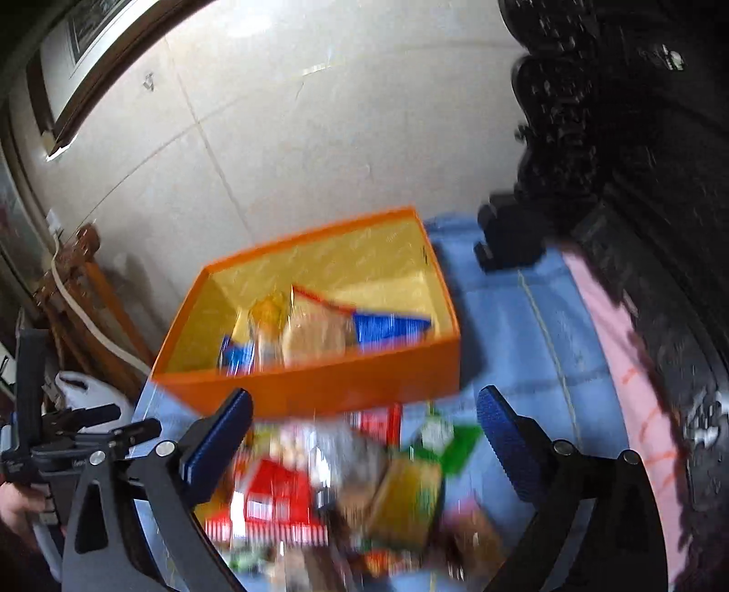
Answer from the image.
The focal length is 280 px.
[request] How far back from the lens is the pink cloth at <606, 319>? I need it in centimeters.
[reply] 26.8 centimeters.
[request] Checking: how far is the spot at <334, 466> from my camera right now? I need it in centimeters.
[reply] 18.9 centimeters.
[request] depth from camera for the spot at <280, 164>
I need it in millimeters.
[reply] 376 millimeters.
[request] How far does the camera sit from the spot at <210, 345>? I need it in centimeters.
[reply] 37.8 centimeters.
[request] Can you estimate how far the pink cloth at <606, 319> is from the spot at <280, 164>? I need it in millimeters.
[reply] 516 millimeters.
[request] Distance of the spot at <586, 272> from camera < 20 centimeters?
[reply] No.
